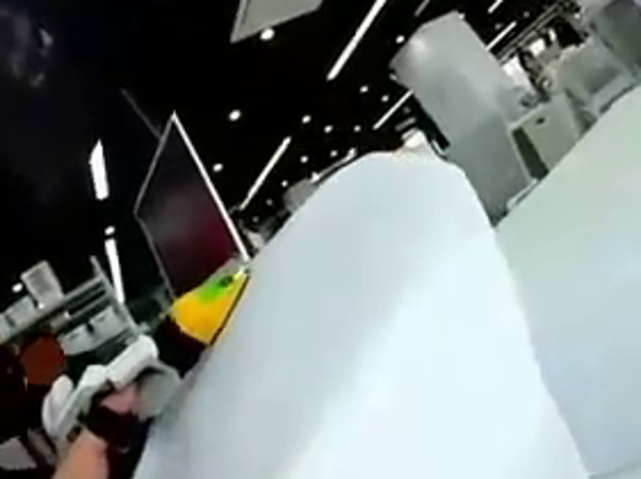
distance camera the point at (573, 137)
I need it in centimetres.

307.8 cm

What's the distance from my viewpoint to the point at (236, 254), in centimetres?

64.6 cm

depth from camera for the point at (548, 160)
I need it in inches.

127.5 in

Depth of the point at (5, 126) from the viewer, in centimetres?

85.7 cm

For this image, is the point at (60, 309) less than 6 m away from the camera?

Yes

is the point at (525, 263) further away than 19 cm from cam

Yes

